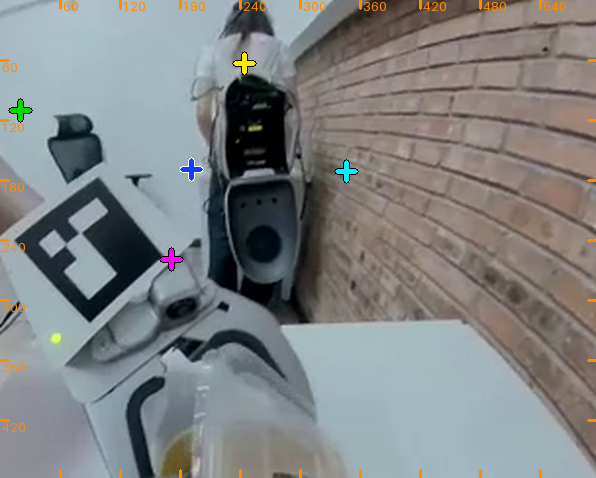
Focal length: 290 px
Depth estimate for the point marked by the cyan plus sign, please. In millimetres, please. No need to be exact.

~1232 millimetres

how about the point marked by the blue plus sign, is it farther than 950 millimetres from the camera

yes

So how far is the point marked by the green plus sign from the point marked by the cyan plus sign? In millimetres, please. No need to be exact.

~2527 millimetres

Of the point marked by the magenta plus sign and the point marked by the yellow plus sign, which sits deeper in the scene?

the point marked by the yellow plus sign

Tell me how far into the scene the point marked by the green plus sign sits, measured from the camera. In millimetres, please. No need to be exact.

~1795 millimetres

